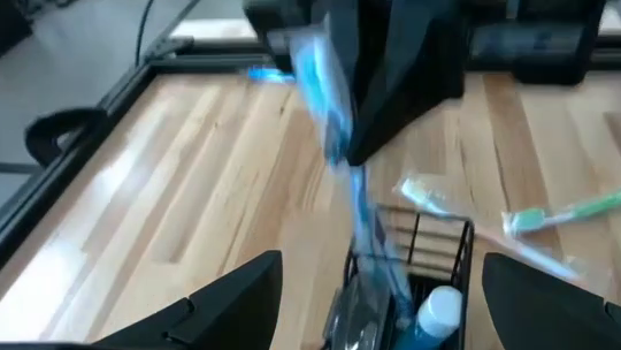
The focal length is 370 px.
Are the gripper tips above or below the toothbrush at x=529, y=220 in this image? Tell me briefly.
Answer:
The gripper tips appear below the toothbrush at x=529, y=220 in the image.
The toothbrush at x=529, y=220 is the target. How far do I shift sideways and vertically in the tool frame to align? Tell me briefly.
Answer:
You'd move 15.1 centimeters right and 6.9 centimeters down.
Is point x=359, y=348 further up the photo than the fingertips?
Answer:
No.
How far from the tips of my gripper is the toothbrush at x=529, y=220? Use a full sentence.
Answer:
The distance separating the toothbrush at x=529, y=220 from the fingertips is 27.5 centimeters.
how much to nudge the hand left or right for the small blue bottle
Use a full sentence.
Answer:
The horizontal offset in the image from the tool tip to the small blue bottle is 3.4 centimeters right.
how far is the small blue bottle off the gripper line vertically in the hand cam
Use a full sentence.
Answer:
Looking through the wrist camera, the vertical separation between the gripper's forward line and the small blue bottle is 7.2 centimeters down.
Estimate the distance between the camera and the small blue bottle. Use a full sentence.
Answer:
The range from the camera to the small blue bottle is 20.1 centimeters.
